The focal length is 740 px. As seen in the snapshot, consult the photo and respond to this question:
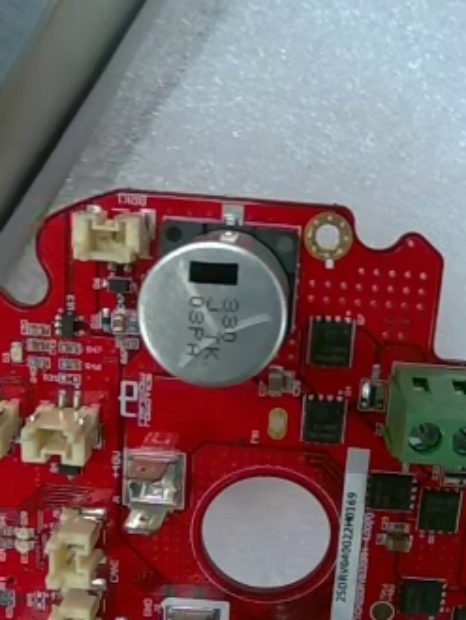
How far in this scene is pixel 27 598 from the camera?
0.123 metres

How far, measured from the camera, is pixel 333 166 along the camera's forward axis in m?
0.127

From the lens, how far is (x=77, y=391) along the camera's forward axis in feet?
0.387

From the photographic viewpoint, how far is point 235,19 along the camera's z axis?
4.80 inches

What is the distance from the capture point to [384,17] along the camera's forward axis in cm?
12.1

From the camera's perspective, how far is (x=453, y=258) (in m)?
0.131

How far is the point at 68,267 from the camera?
0.384 ft

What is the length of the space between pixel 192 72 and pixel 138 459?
64mm

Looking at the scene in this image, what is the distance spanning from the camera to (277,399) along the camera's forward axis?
12.0 centimetres

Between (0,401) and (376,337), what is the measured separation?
0.060 metres

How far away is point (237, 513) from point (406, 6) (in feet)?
0.302

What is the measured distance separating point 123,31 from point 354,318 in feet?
0.197

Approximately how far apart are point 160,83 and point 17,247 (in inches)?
1.48

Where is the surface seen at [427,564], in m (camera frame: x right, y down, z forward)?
(0.032, 0.042, 0.116)

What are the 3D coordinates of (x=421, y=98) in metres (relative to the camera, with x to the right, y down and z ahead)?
(0.032, -0.035, 0.124)

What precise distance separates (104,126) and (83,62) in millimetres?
11

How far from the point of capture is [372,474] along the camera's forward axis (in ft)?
0.387

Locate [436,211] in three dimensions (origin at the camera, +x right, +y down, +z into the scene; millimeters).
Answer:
(36, -17, 129)
